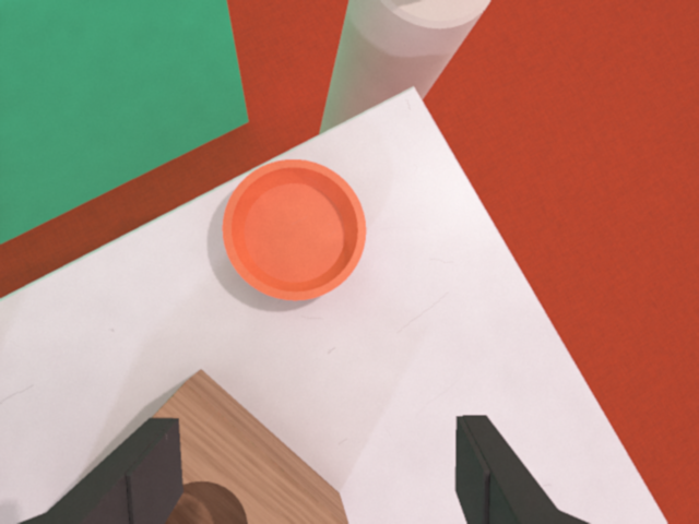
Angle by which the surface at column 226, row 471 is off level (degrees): 0
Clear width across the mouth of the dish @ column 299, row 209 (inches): 3
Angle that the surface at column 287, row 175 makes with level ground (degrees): 65
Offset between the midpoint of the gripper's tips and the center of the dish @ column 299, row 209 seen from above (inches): 3
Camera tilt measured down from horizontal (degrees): 80
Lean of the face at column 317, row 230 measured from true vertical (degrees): 90
